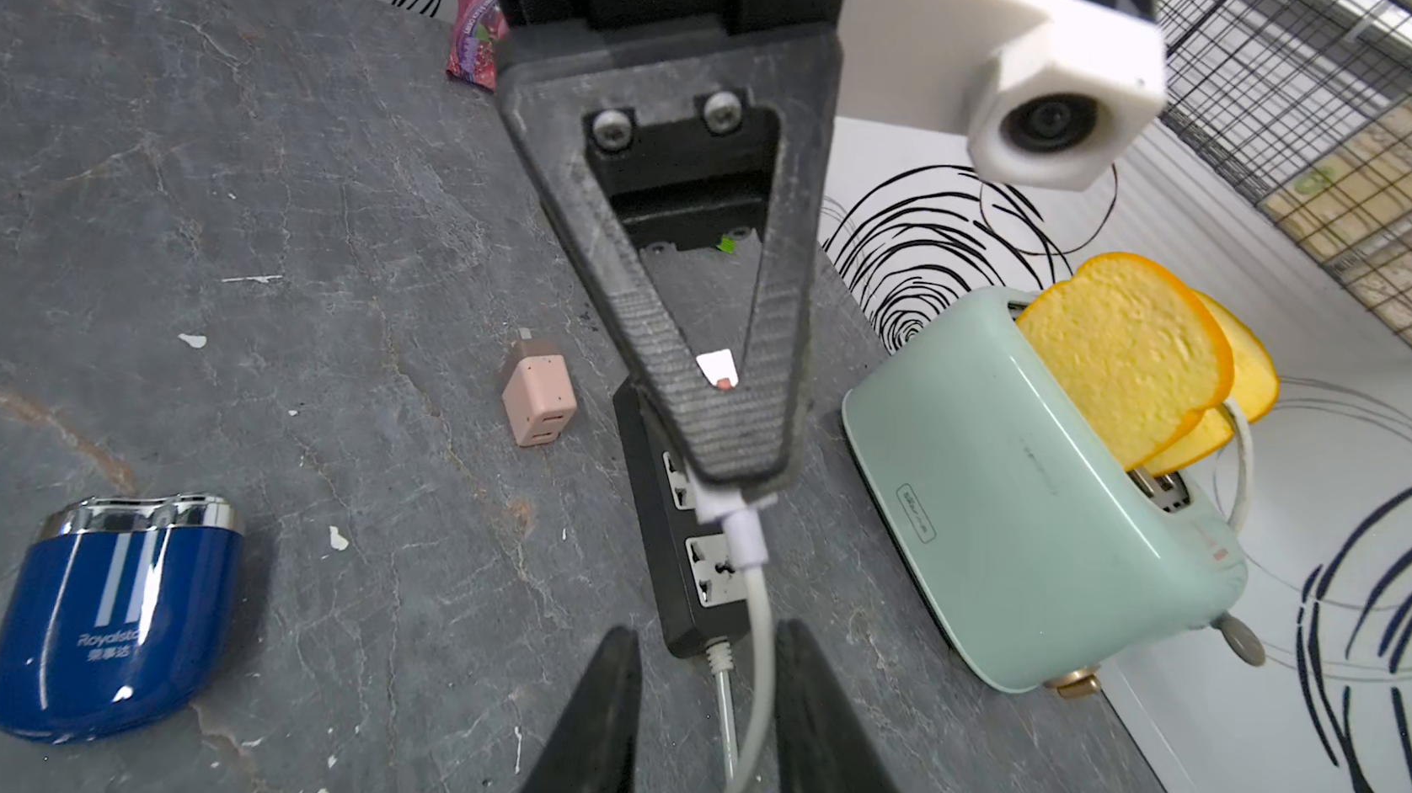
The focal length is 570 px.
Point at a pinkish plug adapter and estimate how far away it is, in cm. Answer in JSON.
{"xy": [538, 396], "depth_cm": 30.5}
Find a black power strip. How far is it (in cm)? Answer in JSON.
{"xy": [690, 550], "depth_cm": 31.0}
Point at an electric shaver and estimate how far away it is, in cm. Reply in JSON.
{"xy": [114, 611], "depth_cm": 18.1}
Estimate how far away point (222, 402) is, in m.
0.262
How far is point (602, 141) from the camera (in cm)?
10.6
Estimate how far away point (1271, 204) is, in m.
0.289
